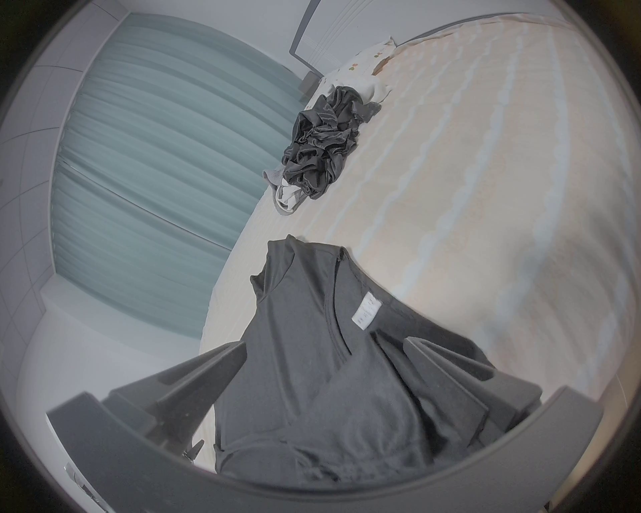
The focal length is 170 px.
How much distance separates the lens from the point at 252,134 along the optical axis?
1.21 m

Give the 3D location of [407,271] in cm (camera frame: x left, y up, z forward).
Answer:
(-7.9, -1.4, 14.5)

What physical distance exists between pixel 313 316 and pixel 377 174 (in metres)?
0.22

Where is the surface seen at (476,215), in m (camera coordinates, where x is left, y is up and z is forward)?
(-0.128, 0.033, 0.109)

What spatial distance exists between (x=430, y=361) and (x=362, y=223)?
7.19 inches

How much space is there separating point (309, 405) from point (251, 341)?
8.77 inches

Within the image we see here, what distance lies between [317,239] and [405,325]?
0.665 feet

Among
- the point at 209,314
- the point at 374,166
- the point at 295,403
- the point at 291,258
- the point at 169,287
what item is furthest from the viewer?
the point at 169,287

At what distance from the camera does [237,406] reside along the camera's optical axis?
27.2 cm

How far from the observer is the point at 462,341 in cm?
8.5

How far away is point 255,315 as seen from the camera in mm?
359

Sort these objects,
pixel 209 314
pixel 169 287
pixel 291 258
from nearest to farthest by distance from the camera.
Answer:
pixel 291 258 → pixel 209 314 → pixel 169 287

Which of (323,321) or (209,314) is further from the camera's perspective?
(209,314)

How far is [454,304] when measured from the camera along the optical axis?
0.10m

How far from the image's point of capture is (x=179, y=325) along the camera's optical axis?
6.027 feet

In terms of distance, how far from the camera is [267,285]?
364 mm

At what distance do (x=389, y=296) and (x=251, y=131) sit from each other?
1640 millimetres

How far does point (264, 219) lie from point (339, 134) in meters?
0.50

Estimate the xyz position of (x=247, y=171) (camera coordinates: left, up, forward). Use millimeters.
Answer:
(636, 745, 1350)

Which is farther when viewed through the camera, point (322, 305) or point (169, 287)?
point (169, 287)

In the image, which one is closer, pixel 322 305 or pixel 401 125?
pixel 322 305

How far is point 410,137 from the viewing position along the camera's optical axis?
0.21 metres

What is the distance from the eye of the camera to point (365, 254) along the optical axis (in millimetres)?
195
